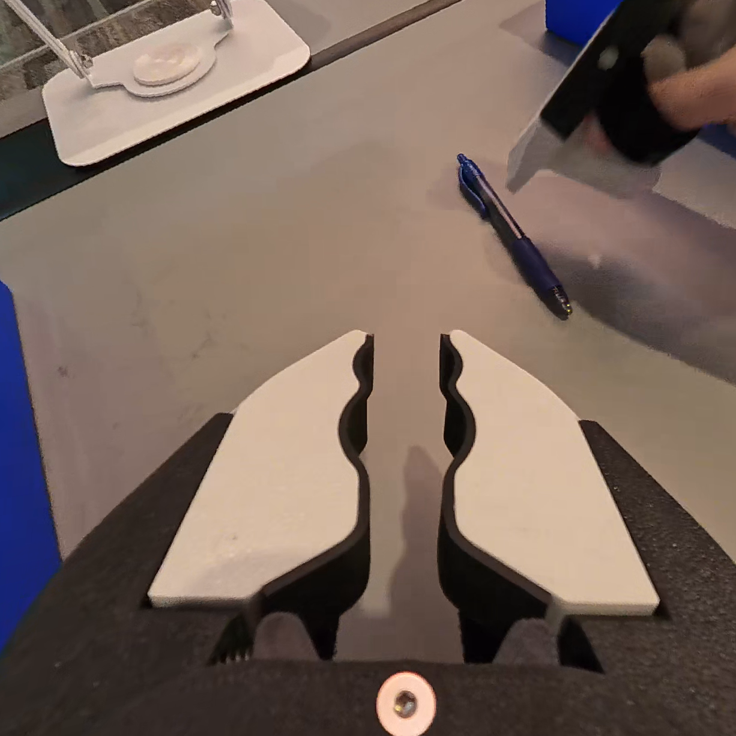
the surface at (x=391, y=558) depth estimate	21.2 cm
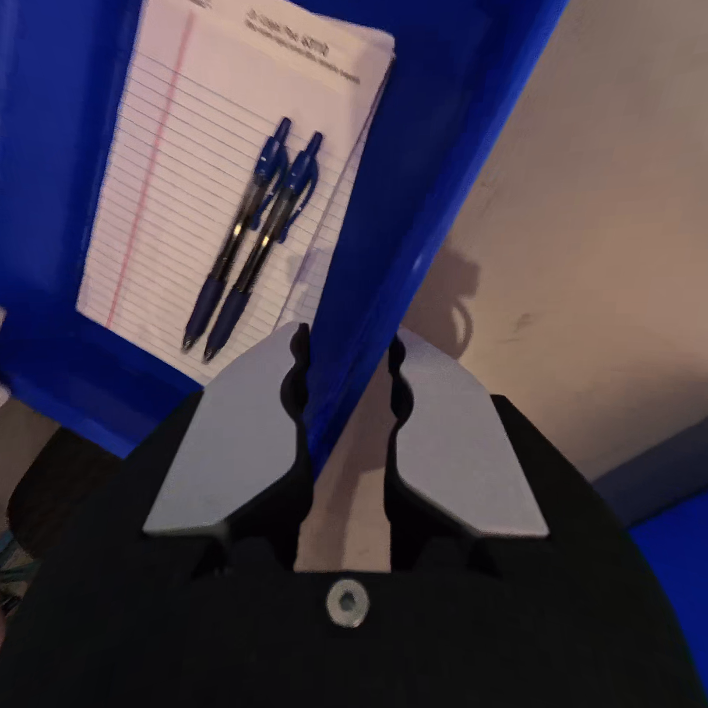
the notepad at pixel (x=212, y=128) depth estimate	19.1 cm
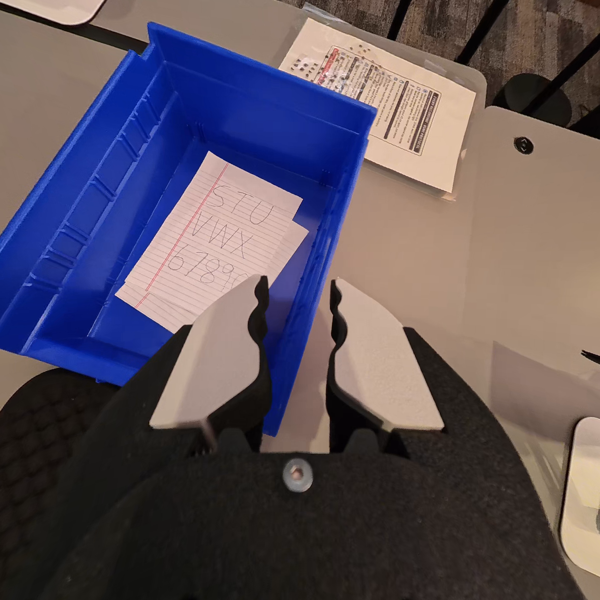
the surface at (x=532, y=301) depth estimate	35.2 cm
